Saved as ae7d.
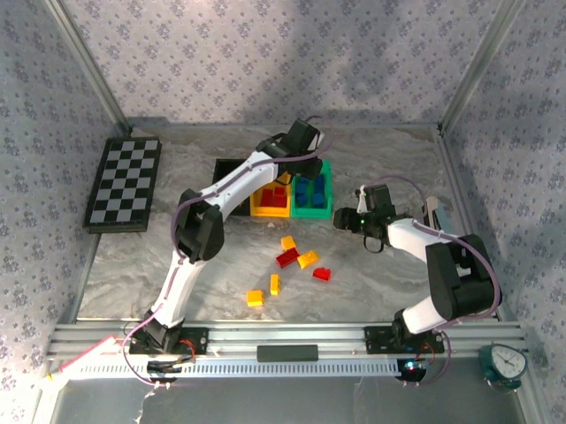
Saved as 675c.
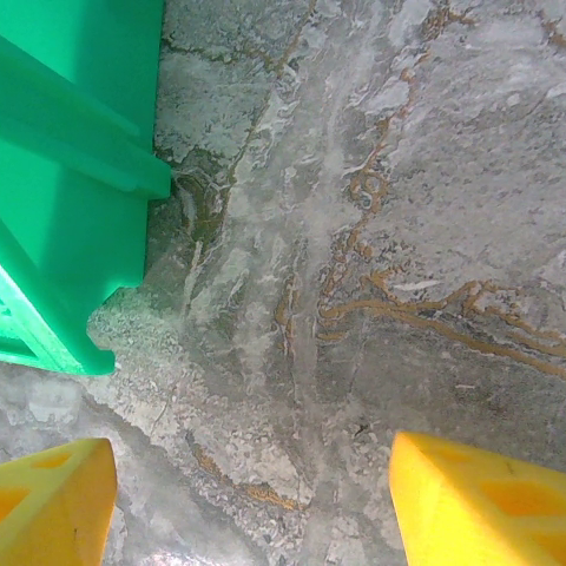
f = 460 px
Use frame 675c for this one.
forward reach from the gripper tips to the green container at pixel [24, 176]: 25 mm.
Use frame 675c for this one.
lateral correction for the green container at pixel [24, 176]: Left 47 mm.
